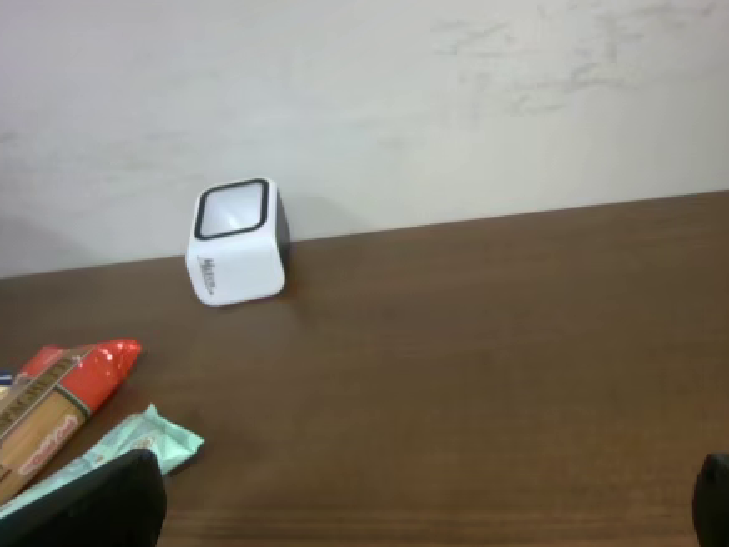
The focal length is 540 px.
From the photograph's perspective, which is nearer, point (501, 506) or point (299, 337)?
point (501, 506)

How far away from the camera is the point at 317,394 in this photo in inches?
15.93

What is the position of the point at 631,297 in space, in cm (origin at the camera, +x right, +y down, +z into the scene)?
(21.8, 2.0, 41.9)

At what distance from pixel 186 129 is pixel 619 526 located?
0.58 metres

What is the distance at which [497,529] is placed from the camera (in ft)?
0.89

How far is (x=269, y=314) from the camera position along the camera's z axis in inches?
20.92

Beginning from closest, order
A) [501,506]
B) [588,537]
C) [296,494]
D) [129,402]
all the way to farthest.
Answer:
[588,537] < [501,506] < [296,494] < [129,402]

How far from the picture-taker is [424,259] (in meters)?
0.56

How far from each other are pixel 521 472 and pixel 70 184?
63.3 centimetres

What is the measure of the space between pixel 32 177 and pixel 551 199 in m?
0.62

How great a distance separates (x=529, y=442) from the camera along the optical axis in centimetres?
31.4

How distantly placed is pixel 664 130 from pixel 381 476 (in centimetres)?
46.7

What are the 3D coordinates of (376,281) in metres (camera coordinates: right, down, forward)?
(0.013, 0.008, 0.544)

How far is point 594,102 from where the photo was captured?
54.4 cm

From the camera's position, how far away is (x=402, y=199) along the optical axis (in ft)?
2.07

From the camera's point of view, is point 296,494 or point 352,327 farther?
point 352,327

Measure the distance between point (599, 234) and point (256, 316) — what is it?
351 millimetres

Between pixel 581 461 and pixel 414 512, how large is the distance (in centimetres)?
9.8

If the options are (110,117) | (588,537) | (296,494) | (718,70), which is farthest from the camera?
(110,117)

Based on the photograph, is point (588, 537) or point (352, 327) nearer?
point (588, 537)

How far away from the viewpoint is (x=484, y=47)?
0.54 metres

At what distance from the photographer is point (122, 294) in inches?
25.46

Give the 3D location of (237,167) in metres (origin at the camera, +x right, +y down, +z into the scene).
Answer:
(-0.144, -0.122, 0.648)
